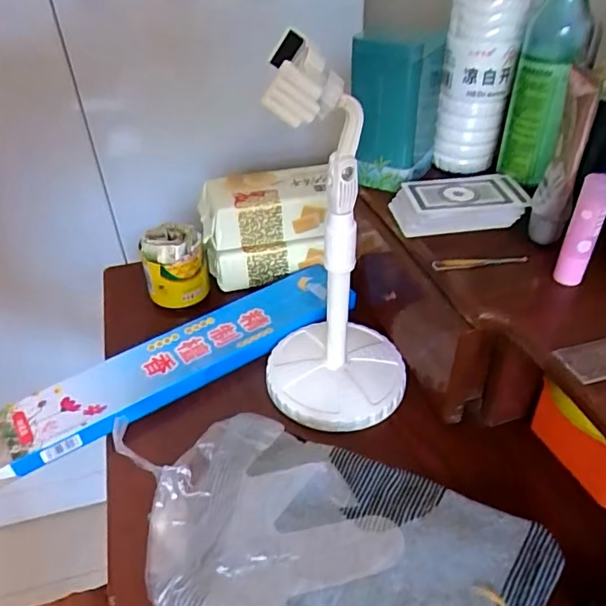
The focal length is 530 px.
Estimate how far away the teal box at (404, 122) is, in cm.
47.3
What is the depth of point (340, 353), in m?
0.327
